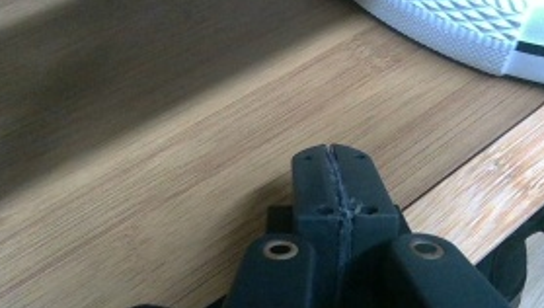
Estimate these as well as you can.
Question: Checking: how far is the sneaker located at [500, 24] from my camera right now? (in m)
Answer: 0.119

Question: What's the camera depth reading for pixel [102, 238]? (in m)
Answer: 0.113

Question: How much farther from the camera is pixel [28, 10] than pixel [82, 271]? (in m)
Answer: 0.066

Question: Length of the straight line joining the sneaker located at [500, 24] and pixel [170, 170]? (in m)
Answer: 0.104

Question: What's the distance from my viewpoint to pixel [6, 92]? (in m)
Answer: 0.148

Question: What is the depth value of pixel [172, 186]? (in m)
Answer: 0.121

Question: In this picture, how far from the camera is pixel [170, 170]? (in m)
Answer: 0.124

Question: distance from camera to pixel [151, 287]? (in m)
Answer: 0.103

